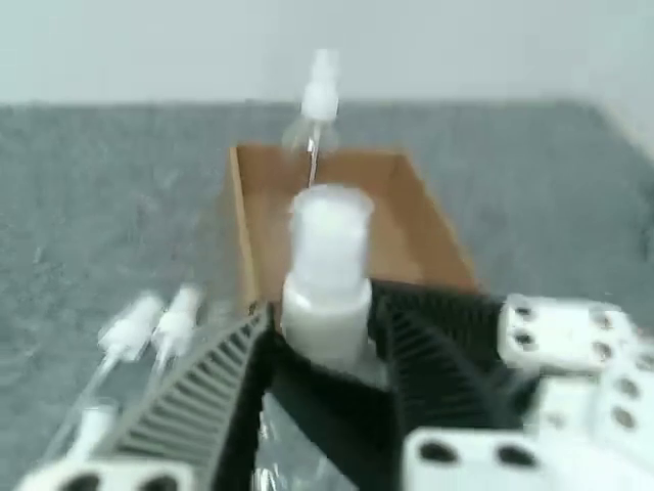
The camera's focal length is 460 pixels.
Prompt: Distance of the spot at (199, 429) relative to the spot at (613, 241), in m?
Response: around 0.579 m

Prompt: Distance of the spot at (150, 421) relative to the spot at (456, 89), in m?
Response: around 0.709 m

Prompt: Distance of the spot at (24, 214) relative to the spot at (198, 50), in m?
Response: around 0.268 m

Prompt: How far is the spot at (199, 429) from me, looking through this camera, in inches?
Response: around 3.3 in

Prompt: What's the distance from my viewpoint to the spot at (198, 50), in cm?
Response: around 54.2 cm

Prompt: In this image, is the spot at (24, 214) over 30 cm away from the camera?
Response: yes

